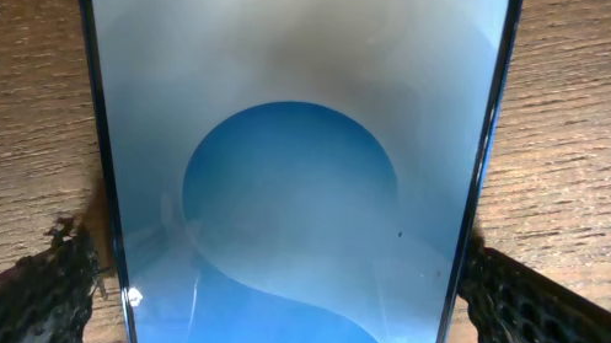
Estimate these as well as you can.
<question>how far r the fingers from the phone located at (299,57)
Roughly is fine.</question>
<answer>About 0.05 meters straight-line.</answer>
